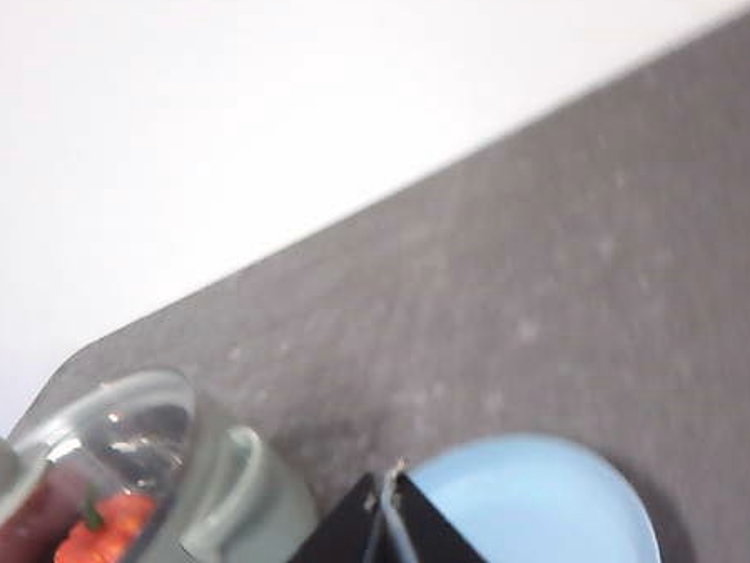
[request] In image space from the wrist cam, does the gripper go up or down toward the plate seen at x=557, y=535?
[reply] down
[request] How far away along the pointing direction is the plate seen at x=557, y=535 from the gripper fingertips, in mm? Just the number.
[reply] 215
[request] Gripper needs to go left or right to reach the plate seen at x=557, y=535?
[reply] right
